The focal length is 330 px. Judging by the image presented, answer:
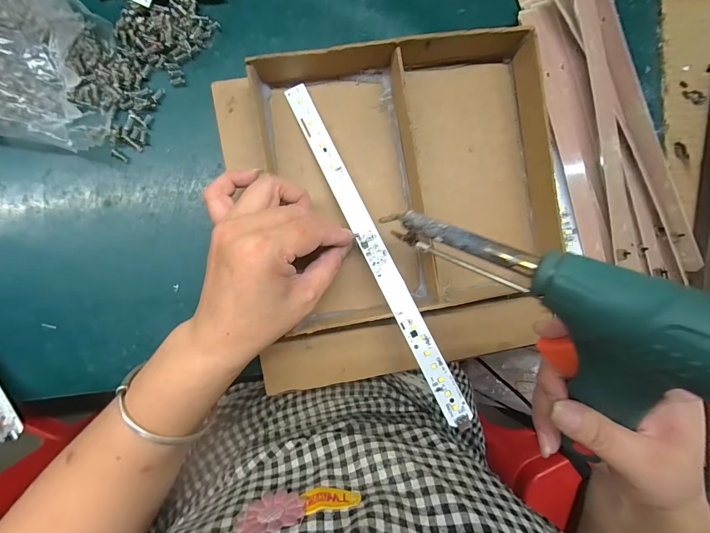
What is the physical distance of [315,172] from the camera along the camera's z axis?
276 mm

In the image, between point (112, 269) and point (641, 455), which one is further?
point (112, 269)

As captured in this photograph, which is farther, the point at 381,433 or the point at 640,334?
the point at 381,433

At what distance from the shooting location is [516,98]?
286 mm

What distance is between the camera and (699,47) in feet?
0.98

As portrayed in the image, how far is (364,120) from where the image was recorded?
27.9 cm

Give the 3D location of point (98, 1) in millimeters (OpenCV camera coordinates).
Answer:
(-202, -208, 262)

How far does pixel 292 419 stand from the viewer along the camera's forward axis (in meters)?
0.32

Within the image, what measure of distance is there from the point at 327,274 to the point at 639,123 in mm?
288

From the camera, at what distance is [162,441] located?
0.22 meters

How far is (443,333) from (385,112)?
0.19 metres

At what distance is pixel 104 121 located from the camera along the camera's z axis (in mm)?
258

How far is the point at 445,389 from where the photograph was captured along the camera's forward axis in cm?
23.2

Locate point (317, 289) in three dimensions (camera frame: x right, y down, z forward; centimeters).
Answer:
(-2.6, 1.6, 22.5)

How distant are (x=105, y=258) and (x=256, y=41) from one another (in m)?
0.21

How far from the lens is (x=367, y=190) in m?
0.28

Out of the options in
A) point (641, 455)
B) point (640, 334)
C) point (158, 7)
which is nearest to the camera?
point (640, 334)

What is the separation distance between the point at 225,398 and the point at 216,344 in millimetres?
194

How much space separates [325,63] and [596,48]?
215 mm

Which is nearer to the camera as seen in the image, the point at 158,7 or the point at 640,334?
the point at 640,334

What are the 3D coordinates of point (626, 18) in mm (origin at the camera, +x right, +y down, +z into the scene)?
(245, -224, 300)

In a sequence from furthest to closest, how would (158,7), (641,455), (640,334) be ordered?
(158,7) → (641,455) → (640,334)

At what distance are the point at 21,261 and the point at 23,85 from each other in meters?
0.13
